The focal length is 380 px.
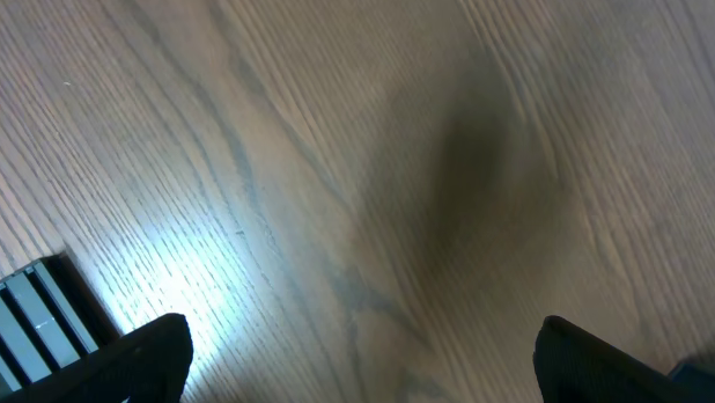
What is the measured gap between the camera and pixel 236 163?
30.4cm

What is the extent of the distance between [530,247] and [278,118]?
0.820ft

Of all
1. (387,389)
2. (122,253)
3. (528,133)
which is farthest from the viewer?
(528,133)

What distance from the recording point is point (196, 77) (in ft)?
0.99

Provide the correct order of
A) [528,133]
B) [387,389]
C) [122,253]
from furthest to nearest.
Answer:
[528,133]
[387,389]
[122,253]

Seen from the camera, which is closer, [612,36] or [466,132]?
[466,132]

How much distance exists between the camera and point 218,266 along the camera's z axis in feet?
0.98

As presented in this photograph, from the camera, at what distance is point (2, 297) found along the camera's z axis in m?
0.26

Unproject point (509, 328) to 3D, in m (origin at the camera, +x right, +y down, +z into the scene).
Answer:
(0.136, 0.113, 0.334)

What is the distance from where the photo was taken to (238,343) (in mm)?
299

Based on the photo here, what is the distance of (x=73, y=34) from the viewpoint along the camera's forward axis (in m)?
0.29

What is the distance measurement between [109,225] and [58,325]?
77 mm

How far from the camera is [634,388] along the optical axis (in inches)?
2.40

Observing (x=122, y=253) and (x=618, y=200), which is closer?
(x=122, y=253)

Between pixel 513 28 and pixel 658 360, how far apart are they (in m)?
0.35

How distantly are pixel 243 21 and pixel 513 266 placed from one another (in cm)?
31.4

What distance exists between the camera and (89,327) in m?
0.27

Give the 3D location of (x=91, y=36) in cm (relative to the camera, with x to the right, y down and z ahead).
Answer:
(-20.6, -12.8, 29.1)

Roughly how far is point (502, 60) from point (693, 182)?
232 mm

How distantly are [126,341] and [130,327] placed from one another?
0.26 meters

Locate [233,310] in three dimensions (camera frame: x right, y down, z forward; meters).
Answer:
(-0.099, 0.087, 0.299)

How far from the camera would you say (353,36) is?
0.32 meters

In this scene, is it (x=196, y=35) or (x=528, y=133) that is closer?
(x=196, y=35)
